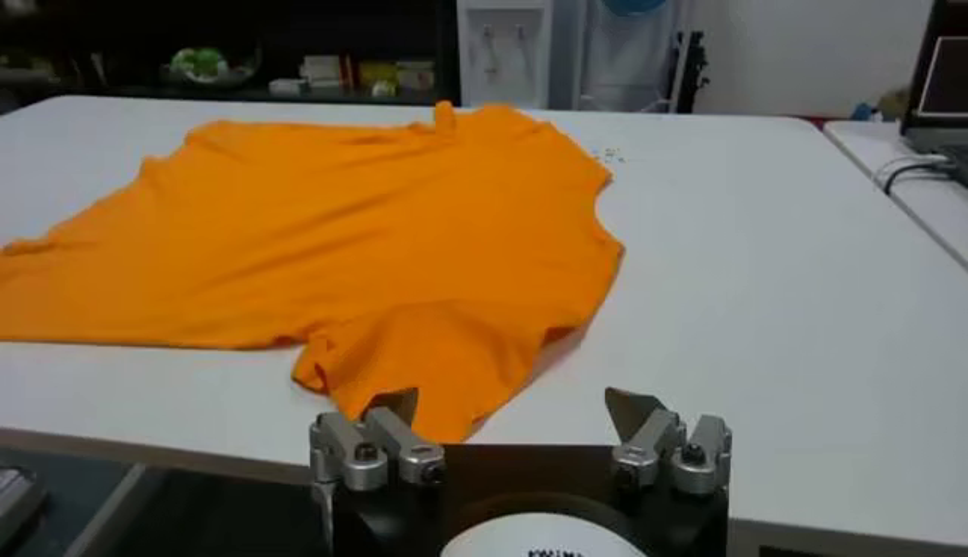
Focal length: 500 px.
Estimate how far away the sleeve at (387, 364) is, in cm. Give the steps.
True size ~ 15.3 cm
Edges: (301, 356), (527, 379)
Size in the image = sqrt((527 - 301)**2 + (379 - 356)**2) = 227 px
Distance = focal length * true size / size in the image = 500 * 15.3 / 227 = 33.7 cm
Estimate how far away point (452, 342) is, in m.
0.347
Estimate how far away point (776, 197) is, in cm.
51.4
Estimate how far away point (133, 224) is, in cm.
49.3
